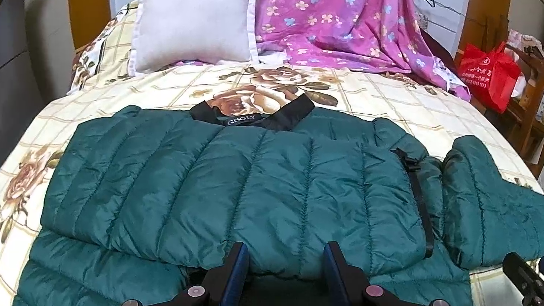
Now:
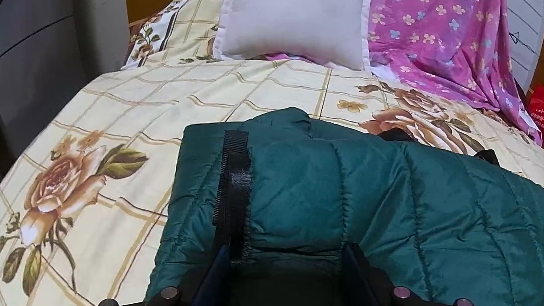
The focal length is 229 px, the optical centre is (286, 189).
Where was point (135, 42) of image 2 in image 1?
[76, 69]
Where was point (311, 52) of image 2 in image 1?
[203, 55]
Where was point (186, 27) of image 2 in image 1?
[113, 51]
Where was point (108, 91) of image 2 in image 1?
[54, 115]
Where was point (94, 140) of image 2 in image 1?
[44, 150]
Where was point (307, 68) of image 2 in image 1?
[190, 70]
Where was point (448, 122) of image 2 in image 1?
[301, 85]
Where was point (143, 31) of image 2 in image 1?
[81, 59]
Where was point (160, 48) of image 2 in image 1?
[95, 72]
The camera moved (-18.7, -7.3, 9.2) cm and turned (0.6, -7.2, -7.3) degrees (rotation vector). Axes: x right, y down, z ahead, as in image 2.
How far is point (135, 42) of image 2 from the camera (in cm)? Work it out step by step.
In image 1: (76, 69)
Lens distortion: too large to triangulate
Depth by eye ≈ 50.2 cm
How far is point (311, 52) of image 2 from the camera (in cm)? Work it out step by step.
In image 1: (203, 55)
Lens distortion: too large to triangulate
Depth by eye ≈ 49.8 cm
